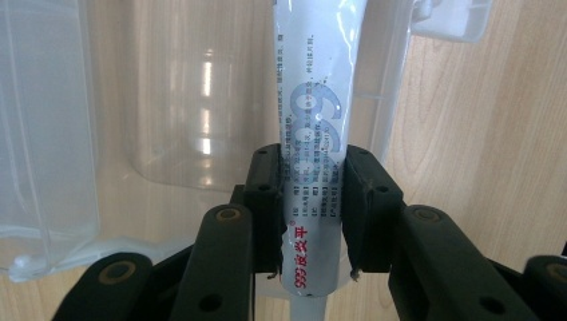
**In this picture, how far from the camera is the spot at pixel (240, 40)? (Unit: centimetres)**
20.9 centimetres

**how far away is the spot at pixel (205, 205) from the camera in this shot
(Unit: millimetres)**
252 millimetres

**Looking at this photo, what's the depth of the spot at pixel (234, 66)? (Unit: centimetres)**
21.4 centimetres

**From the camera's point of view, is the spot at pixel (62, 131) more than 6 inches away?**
yes

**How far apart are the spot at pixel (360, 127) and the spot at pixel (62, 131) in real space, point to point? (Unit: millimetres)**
248 millimetres

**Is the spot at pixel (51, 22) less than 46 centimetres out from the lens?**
yes

